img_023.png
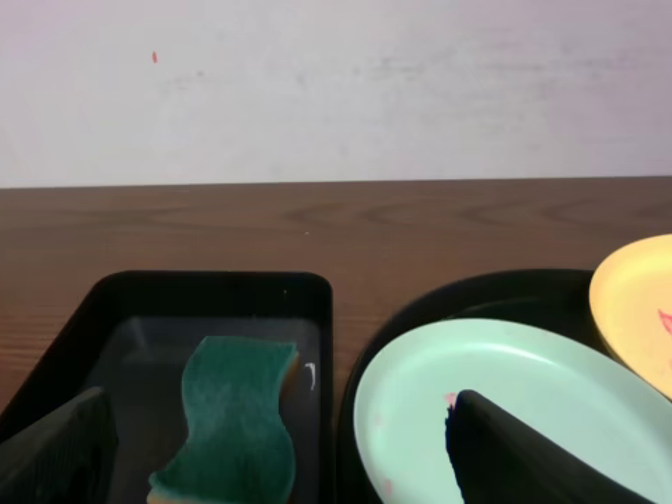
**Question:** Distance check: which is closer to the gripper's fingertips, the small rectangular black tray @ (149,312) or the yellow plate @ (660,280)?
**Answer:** small rectangular black tray

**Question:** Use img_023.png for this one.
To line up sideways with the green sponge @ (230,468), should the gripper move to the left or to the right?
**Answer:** left

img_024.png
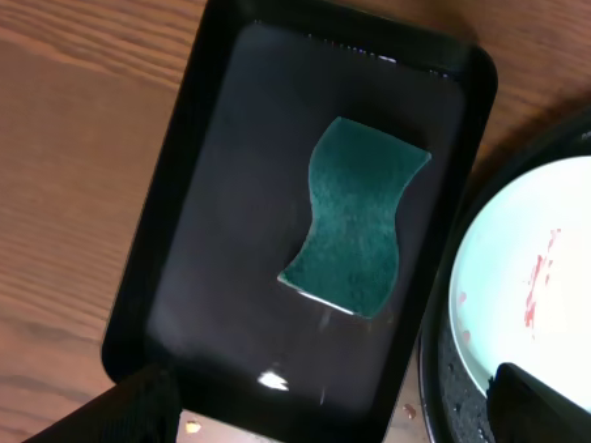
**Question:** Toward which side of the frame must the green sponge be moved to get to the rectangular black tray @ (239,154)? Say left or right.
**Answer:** left

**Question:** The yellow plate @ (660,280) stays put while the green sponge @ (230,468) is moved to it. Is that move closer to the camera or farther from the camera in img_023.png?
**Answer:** farther

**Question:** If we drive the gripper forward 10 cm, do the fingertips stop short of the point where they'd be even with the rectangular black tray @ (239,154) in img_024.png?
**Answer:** Yep

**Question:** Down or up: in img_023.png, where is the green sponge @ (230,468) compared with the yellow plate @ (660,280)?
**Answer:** down

